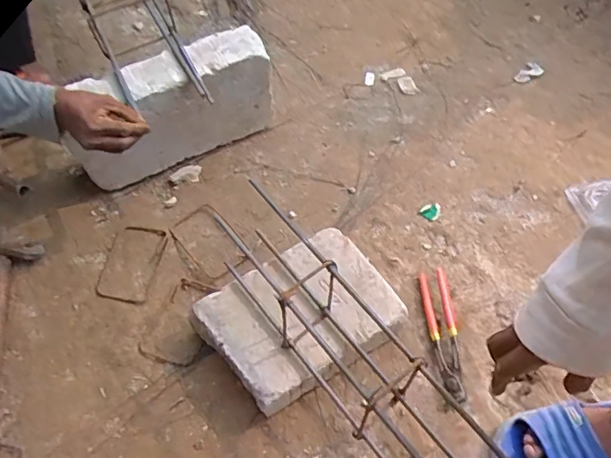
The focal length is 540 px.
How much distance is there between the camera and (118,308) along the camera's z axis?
877mm

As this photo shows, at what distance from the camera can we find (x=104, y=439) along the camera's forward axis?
769mm

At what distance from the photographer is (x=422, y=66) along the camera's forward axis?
124.5cm

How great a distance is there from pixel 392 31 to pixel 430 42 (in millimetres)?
95

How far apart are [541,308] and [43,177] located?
35.03 inches

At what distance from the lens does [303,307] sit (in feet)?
2.595

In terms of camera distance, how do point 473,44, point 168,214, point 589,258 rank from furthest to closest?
point 473,44
point 168,214
point 589,258

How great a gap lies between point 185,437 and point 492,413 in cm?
45.1

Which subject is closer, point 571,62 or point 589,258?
point 589,258

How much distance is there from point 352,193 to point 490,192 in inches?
10.39

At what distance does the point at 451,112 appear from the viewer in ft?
3.797

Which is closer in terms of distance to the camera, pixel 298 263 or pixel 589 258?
pixel 589 258

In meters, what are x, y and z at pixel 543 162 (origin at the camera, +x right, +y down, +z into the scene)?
(0.475, -0.132, 1.067)

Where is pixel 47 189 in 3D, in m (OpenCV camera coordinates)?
(-0.475, -0.073, 0.983)

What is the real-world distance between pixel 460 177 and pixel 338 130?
26.8cm

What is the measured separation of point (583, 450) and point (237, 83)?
78.3 centimetres

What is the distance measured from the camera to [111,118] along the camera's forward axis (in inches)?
30.76

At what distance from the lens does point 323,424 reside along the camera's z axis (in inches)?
30.98

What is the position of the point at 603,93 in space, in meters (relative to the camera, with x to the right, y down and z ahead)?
(0.660, -0.299, 1.185)

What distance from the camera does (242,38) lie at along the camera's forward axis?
952mm

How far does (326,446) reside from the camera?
77.1 cm

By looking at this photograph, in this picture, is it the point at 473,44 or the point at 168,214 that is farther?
the point at 473,44

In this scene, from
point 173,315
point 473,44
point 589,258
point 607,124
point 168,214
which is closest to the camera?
point 589,258
